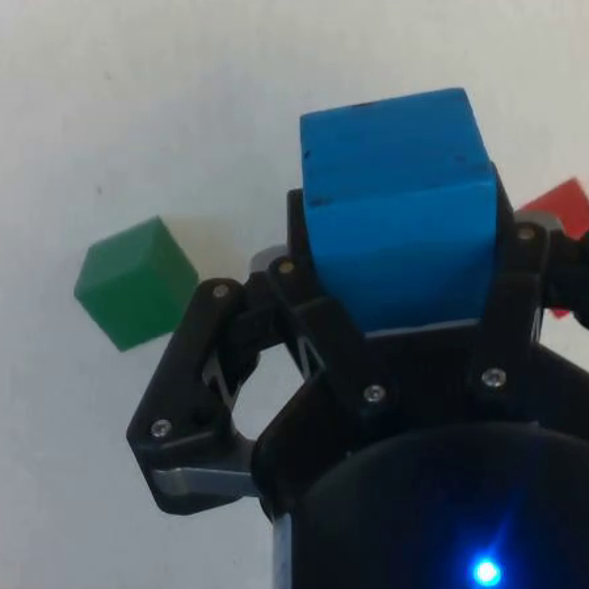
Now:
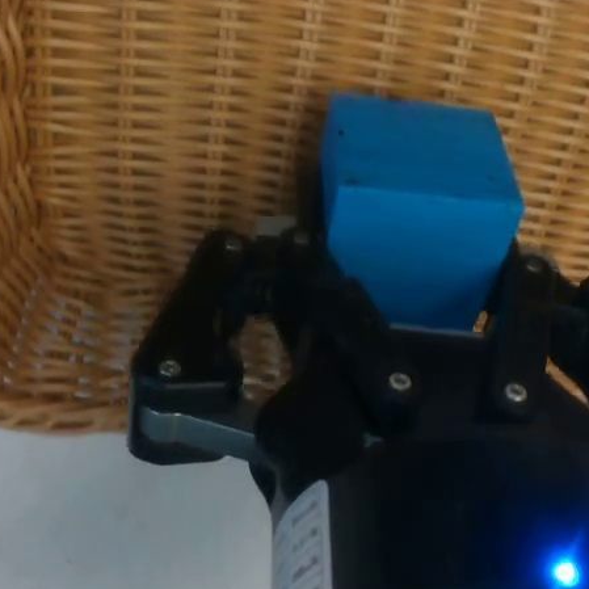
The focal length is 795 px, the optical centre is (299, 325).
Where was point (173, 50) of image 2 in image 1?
out of view
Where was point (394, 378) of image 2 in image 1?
moved
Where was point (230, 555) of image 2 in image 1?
[258, 98]
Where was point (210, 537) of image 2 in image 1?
[240, 71]
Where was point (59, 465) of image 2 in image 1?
out of view
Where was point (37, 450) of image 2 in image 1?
out of view
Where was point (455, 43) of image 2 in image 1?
out of view
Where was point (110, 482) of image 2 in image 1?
out of view
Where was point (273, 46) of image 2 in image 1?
out of view
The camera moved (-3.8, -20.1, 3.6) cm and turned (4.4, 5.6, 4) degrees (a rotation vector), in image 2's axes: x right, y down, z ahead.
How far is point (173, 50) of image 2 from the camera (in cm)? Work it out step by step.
In image 1: out of view, so can't triangulate
Depth by eye ≈ 24.8 cm
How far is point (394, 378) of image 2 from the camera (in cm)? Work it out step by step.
In image 1: it moved, so can't triangulate
Depth by eye ≈ 14.2 cm
